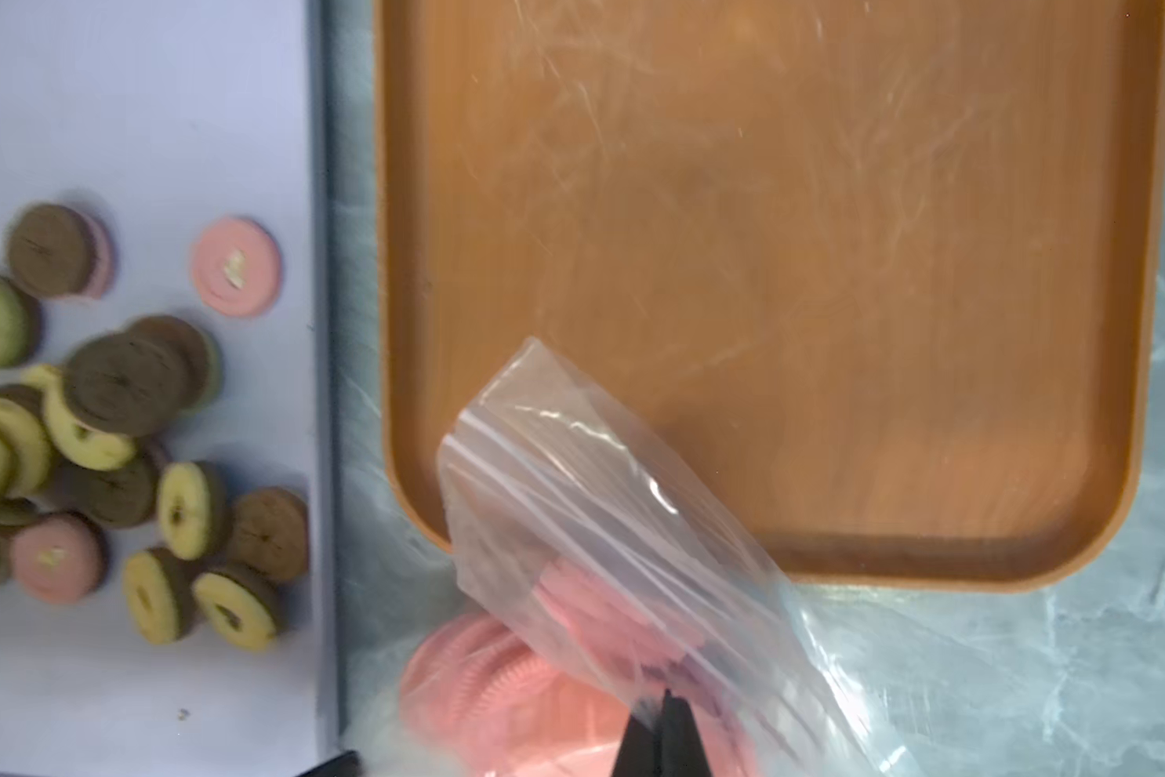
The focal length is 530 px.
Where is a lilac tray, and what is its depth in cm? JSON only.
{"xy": [130, 90], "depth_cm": 18.2}
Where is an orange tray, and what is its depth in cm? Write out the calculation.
Position in the image: (822, 252)
Edge pixels: (380, 279), (1155, 279)
Apparent size = 1155 − 380 = 775 px
Physical size ≈ 22.9 cm
Distance from the camera = focal length × physical size / apparent size = 530 × 22.9 / 775 = 15.7 cm
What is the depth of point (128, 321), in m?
0.189
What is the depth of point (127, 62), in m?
0.181
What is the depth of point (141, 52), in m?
0.181
